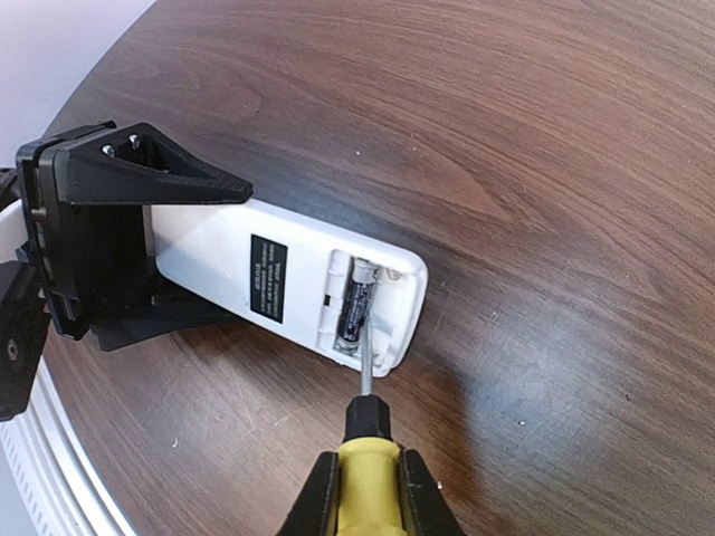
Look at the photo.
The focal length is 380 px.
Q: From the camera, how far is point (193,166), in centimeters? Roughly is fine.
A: Estimated at 15 centimeters.
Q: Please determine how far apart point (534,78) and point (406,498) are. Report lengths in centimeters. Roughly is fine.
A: The distance is about 22 centimeters.
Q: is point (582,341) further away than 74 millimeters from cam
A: yes
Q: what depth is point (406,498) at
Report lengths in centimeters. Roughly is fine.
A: That's 7 centimeters.
